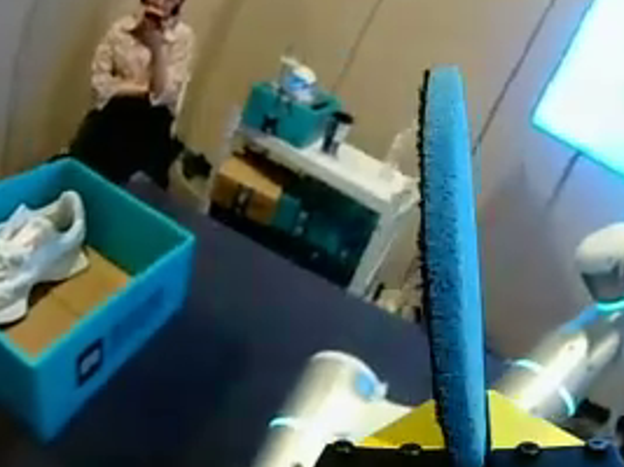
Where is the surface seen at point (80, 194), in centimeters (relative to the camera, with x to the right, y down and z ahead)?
(-42.5, -6.0, 82.2)

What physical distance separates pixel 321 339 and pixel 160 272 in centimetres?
33.9

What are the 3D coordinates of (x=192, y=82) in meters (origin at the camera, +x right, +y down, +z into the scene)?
(-0.782, -0.895, 2.926)

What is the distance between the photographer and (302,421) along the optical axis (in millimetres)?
500

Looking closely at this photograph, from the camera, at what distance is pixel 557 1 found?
1.762 metres

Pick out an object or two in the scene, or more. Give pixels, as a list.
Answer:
- insole [447, 239]

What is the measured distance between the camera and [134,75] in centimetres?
187.6

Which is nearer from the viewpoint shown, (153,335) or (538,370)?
(538,370)

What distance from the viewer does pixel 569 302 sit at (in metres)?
2.015

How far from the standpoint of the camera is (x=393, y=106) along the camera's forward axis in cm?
227.4

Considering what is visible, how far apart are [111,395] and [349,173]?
139.4cm

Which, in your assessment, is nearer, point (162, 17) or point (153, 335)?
point (153, 335)

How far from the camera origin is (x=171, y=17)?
6.155ft

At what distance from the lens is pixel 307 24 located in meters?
2.411

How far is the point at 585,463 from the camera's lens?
0.072 m

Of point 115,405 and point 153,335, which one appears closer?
point 115,405

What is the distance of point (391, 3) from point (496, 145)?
0.863m

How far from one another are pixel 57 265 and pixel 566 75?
1578 millimetres
